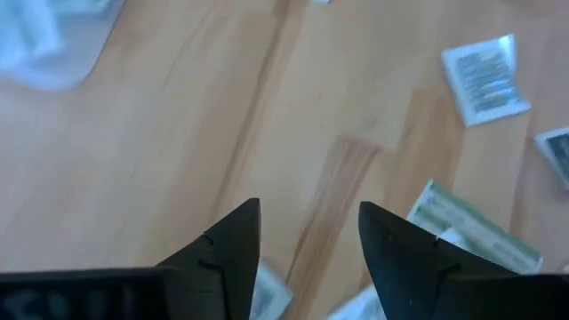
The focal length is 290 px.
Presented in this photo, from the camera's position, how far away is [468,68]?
0.202 meters

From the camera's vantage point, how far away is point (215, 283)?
0.187 ft

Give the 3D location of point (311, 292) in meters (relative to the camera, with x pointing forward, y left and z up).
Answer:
(0.173, -0.015, -0.078)

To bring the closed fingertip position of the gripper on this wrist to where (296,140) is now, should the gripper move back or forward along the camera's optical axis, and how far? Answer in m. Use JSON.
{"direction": "forward", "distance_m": 0.077}

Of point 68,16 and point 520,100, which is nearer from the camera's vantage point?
point 68,16

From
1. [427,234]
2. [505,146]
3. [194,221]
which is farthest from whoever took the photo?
[505,146]

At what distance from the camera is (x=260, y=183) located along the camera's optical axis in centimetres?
18.0

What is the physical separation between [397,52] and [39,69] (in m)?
0.230

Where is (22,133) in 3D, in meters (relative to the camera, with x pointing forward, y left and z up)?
(0.174, 0.161, 0.018)

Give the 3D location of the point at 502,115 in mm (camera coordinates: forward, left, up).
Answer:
(198, -150, 33)

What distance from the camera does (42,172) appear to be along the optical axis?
17.1 cm

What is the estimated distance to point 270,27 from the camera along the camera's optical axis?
0.645 ft

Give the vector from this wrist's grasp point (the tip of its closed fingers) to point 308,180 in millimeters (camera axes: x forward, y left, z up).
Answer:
(73, -4, 7)

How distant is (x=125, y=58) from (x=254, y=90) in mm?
86

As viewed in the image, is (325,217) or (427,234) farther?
(325,217)

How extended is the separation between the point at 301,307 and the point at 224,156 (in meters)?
0.103

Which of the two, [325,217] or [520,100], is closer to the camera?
[325,217]

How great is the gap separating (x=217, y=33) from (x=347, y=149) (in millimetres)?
117

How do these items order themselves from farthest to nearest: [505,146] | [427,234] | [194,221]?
1. [505,146]
2. [194,221]
3. [427,234]

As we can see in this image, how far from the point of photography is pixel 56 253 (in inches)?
6.51

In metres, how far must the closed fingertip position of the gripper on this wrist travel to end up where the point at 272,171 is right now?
0.076

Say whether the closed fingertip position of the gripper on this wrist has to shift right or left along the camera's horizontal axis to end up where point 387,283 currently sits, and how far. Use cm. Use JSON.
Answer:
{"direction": "right", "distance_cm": 1.9}

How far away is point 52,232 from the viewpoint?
16.7 cm

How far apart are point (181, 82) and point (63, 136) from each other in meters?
0.079

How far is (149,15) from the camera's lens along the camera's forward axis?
191 millimetres

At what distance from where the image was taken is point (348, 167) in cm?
18.6

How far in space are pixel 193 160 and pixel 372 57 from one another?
0.456 feet
